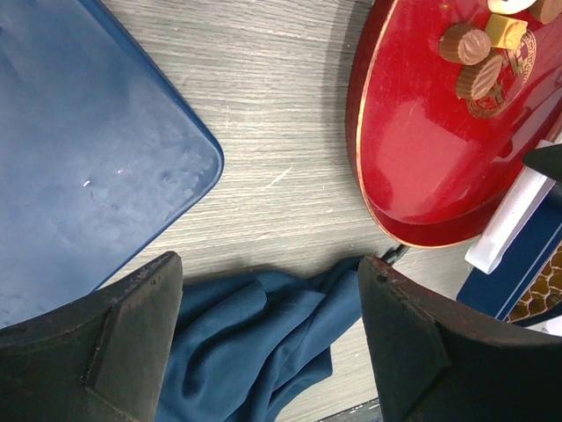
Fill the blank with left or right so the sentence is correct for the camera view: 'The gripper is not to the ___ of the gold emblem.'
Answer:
right
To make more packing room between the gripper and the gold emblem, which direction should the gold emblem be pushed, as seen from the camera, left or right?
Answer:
right
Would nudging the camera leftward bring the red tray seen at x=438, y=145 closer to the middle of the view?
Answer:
no
